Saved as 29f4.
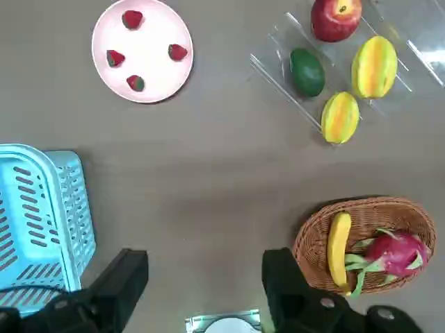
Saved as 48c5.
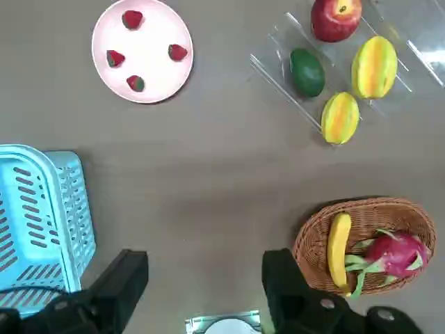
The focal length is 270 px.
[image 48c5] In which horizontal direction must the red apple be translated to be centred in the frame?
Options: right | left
left
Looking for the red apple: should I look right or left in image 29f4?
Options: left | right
right
